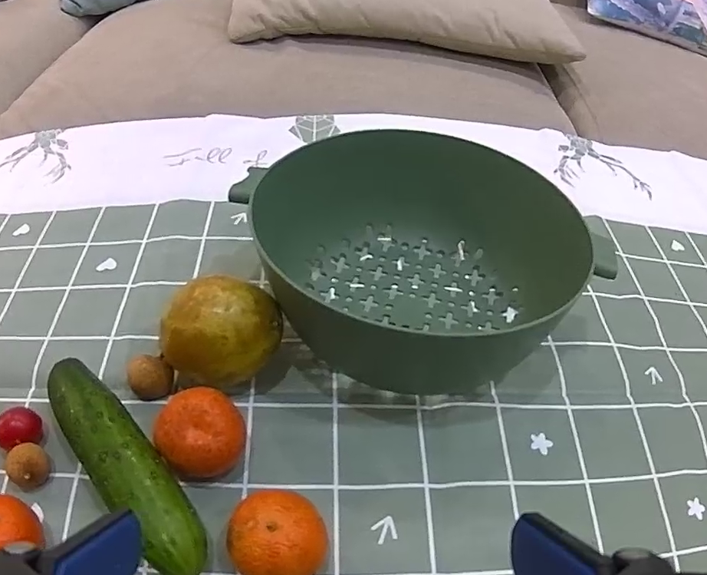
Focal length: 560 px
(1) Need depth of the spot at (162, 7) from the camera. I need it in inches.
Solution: 33.8 inches
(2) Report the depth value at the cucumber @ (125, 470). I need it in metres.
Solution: 0.251 metres
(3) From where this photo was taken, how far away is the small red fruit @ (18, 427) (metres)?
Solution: 0.280 metres
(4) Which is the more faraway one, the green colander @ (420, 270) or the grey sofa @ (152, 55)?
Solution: the grey sofa
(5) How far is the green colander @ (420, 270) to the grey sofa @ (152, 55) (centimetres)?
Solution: 52.5 centimetres
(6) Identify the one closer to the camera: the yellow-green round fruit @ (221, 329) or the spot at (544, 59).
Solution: the yellow-green round fruit @ (221, 329)
